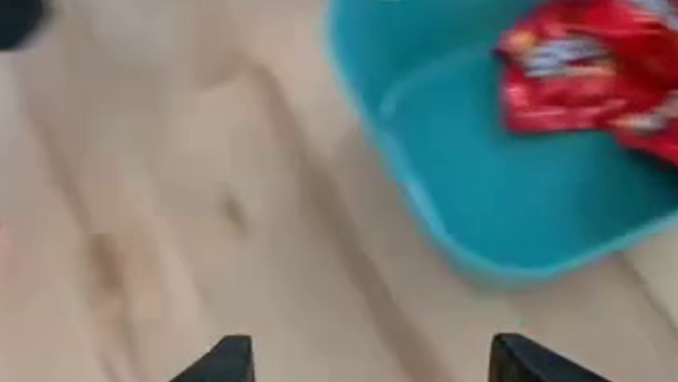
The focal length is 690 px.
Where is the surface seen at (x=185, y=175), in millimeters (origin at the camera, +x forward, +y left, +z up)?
(341, 76, 7)

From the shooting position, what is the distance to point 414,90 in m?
0.34

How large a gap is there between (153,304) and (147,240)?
32 mm

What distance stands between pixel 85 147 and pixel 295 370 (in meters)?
0.16

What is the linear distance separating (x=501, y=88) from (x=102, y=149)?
0.655 feet

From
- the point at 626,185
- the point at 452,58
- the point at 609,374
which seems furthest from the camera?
the point at 452,58

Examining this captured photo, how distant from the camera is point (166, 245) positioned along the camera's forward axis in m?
0.33

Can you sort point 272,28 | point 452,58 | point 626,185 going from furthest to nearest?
point 272,28, point 452,58, point 626,185

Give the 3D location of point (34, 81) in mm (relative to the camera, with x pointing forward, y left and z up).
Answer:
(373, 164, 58)

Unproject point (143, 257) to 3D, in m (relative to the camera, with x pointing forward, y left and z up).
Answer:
(0.326, 0.094, -0.032)

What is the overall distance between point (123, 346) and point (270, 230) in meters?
0.09

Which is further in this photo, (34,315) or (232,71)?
(232,71)

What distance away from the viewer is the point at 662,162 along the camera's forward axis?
1.017 feet

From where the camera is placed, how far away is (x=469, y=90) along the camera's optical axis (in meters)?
0.34

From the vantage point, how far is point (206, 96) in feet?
1.17

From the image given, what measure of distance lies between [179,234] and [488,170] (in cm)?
14.9

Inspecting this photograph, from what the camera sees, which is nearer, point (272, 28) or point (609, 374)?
point (609, 374)

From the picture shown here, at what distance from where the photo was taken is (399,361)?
293 millimetres

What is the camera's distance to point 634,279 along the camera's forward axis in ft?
0.97

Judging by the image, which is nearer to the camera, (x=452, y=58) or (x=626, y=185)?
(x=626, y=185)

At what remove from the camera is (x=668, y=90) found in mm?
310

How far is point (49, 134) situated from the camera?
35.9 cm
